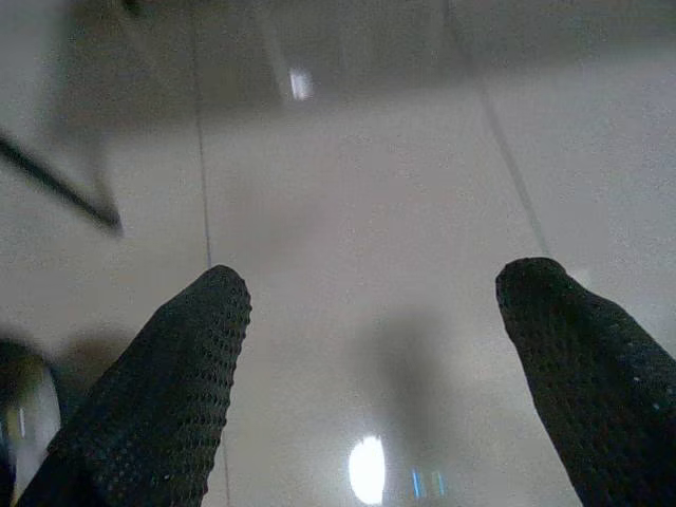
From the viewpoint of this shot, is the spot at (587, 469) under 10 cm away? yes
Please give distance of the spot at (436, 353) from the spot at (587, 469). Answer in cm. 59 cm
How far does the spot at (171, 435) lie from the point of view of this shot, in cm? 6 cm
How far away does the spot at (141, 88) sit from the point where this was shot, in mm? 899 mm
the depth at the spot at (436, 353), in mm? 640 mm
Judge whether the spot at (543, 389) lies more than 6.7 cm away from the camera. yes
